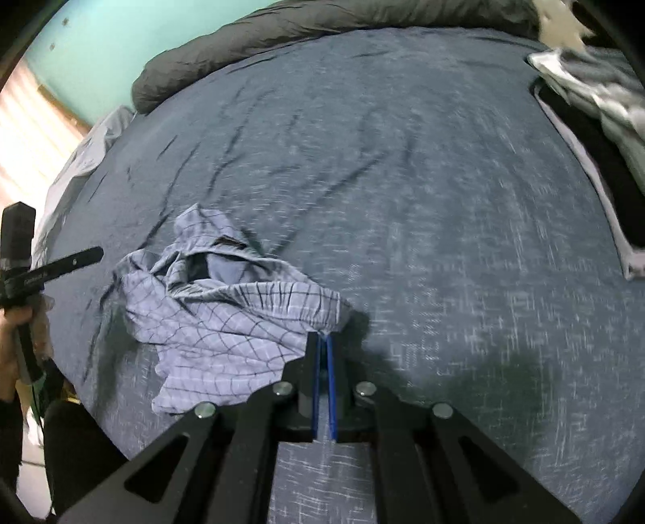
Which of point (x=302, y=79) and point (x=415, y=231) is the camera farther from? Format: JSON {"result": "point (x=302, y=79)"}
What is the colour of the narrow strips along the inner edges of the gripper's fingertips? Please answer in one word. Blue
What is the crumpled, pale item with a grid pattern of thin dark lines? A checked garment
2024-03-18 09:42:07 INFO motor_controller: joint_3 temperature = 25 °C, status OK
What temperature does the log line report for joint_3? The log line reports a temperature of 25 °C for joint_3.
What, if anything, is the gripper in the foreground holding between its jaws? The gripper does not appear to be holding anything between its jaws.
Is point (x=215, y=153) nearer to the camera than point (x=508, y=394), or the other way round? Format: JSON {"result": "point (x=508, y=394)"}
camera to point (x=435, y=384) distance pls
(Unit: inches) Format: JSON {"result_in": 5.3}
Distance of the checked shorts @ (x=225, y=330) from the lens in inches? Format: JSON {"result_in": 6.2}
